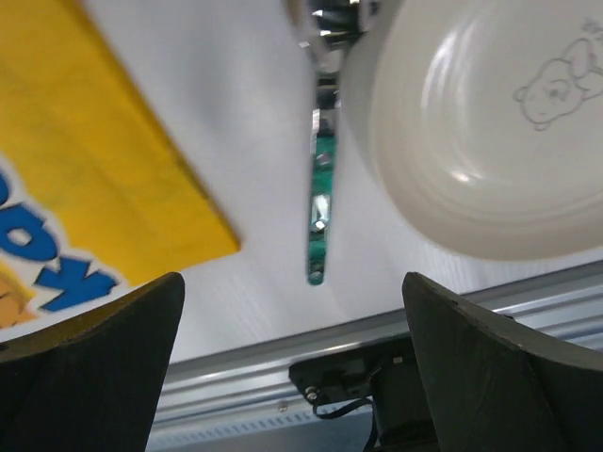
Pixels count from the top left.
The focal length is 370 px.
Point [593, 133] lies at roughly 19.0 cm from the camera.
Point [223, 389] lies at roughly 35.6 cm from the camera.
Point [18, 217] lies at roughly 21.8 cm from the camera.
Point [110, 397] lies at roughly 9.1 cm from the camera.
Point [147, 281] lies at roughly 25.6 cm from the camera.
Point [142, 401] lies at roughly 11.0 cm from the camera.
